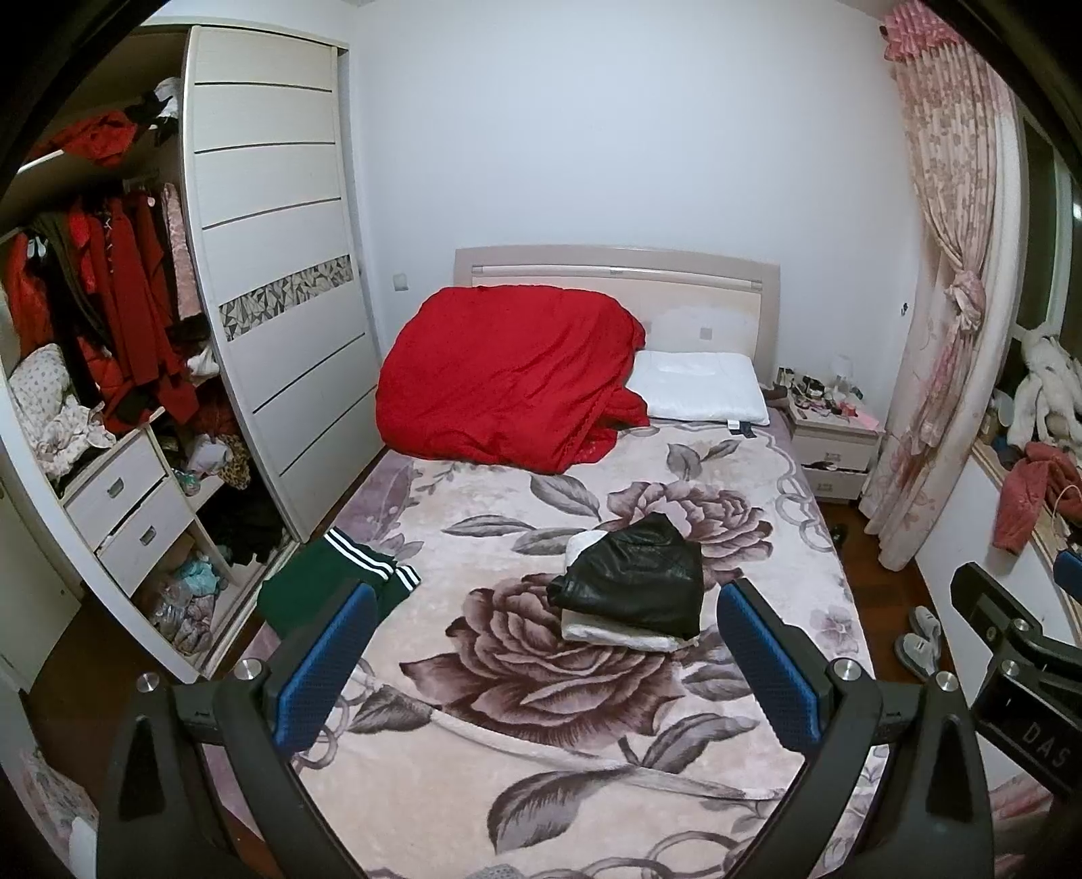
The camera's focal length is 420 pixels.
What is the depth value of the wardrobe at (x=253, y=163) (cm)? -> 74.4 centimeters
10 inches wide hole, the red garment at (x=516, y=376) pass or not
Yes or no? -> no
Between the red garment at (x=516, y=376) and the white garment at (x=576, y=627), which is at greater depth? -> the red garment
